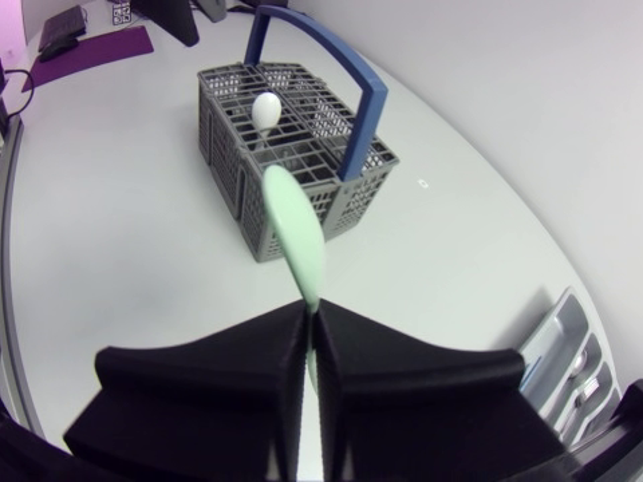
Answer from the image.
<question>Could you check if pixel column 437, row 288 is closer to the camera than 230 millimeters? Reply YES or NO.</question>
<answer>NO.</answer>
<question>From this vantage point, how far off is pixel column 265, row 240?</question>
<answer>Looking through the camera, pixel column 265, row 240 is about 29.2 centimeters away.</answer>
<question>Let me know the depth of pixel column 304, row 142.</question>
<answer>The camera sees pixel column 304, row 142 at a depth of 27.2 centimeters.</answer>
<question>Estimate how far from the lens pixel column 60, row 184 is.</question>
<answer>The camera sees pixel column 60, row 184 at a depth of 30.0 centimeters.</answer>
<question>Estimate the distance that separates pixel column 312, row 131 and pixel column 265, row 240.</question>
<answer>The Euclidean distance from pixel column 312, row 131 to pixel column 265, row 240 measures 11.5 centimeters.</answer>
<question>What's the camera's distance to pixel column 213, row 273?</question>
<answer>Pixel column 213, row 273 sits 30.7 centimeters from the camera.</answer>
